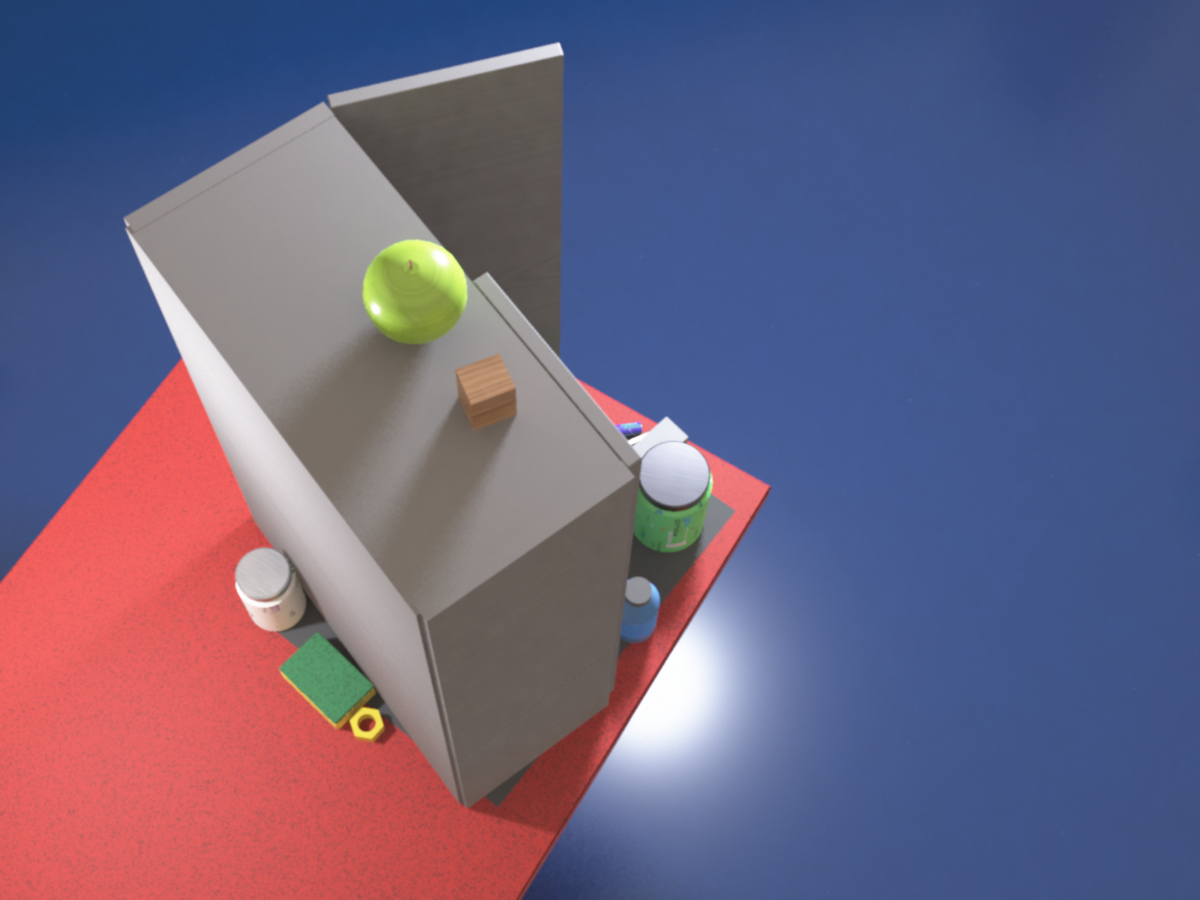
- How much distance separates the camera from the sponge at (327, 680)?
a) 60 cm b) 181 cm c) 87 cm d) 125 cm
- b
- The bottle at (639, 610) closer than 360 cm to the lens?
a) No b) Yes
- b
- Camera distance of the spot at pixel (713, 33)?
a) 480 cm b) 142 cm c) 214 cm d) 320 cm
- d
